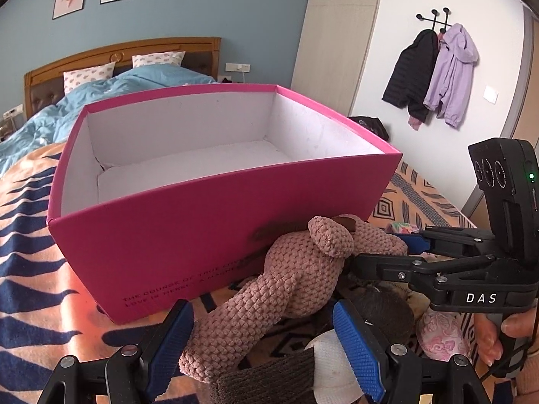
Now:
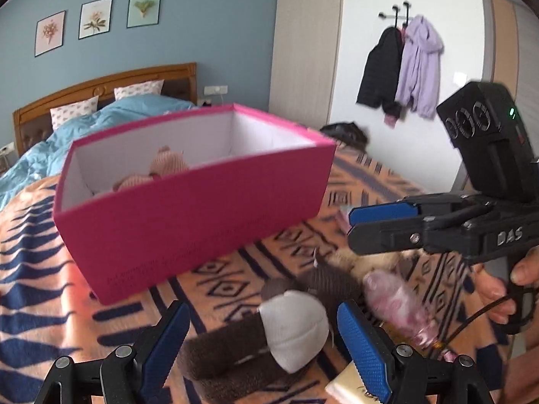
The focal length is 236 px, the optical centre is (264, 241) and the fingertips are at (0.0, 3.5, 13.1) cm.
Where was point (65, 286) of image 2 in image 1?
[66, 293]
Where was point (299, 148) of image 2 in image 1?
[364, 154]
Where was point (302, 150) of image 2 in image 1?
[367, 157]
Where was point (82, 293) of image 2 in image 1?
[88, 305]
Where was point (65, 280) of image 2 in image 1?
[65, 283]
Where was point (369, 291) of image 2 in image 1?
[429, 331]
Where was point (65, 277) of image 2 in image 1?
[65, 278]
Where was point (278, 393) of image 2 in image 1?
out of view
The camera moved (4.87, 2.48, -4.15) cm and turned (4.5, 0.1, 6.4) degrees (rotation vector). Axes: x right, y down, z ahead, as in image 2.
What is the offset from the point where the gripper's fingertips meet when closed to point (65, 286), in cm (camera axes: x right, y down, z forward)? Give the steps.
Same point in image 1: (66, 293)
Lens distortion: too large to triangulate
Depth ≈ 17.7 cm
Right of the camera ≈ -20.6 cm
Down from the camera ≈ 4.7 cm
Offset = (right, down, depth) − fingertips = (-20.6, 4.7, 17.7) − (0.0, 3.5, 13.1) = (-20.6, 1.2, 4.6) cm
Between the fingers? no
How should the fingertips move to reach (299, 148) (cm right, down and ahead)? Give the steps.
Same point in image 1: (364, 154)
Lens distortion: too large to triangulate
Depth ≈ 22.0 cm
Right of the camera ≈ 3.5 cm
Down from the camera ≈ -9.3 cm
Offset = (right, down, depth) − fingertips = (3.5, -9.3, 22.0) − (0.0, 3.5, 13.1) = (3.5, -12.8, 8.9) cm
Between the fingers? no
